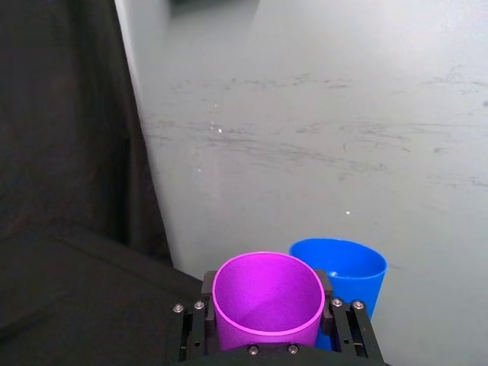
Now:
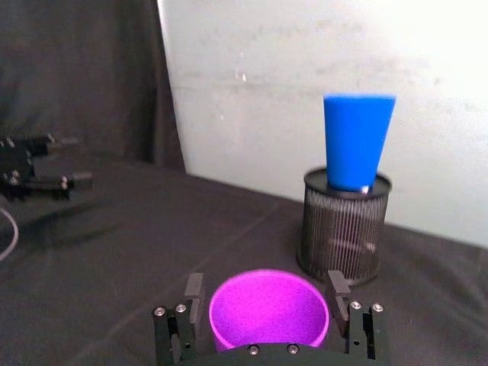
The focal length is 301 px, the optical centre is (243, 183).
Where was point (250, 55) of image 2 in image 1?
[224, 107]
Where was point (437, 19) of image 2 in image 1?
[431, 82]
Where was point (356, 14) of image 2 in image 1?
[338, 71]
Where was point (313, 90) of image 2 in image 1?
[295, 150]
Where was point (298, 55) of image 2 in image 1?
[276, 111]
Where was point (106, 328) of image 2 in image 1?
out of view
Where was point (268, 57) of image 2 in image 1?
[244, 111]
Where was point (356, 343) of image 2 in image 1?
on the gripper
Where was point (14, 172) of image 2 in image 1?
out of view
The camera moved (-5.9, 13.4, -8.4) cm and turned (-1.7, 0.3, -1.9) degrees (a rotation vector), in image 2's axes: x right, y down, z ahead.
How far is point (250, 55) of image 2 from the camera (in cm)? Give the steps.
Same point in image 1: (224, 107)
Lens distortion: small
With the camera's turn undone = (224, 107) rotated by (1.7, -0.3, 1.9) degrees = (225, 97)
Shift in y = 97 - 55 = 42 px
Pixels from centre = 97 - 183 = -86 px
Depth = (focal length * move down - pixels from centre * move ahead) / shift = (301 * 13.4 - (-86) * (-8.4)) / 42 = (4033.4 - 722.4) / 42 = 3311 / 42 = 78.8 cm
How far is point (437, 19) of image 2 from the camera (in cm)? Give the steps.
Same point in image 1: (431, 82)
Lens distortion: small
With the camera's turn undone = (431, 82) rotated by (1.7, -0.3, 1.9) degrees = (434, 79)
Shift in y = 79 - 19 = 60 px
Pixels from centre = 79 - 183 = -104 px
Depth = (focal length * move down - pixels from centre * move ahead) / shift = (301 * 13.4 - (-104) * (-8.4)) / 60 = (4033.4 - 873.6) / 60 = 3159.8 / 60 = 52.7 cm
